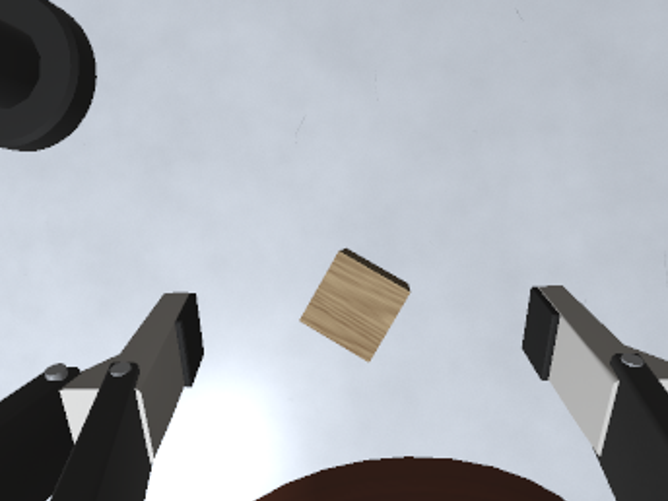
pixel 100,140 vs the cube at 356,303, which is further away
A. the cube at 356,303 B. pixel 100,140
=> B
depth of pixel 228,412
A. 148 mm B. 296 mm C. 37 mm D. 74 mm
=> B
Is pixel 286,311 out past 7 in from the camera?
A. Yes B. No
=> A
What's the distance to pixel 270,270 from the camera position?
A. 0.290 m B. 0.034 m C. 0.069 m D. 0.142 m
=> A
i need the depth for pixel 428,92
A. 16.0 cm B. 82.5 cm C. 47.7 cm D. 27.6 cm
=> D
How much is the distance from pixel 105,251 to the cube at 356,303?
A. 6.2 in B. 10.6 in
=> A
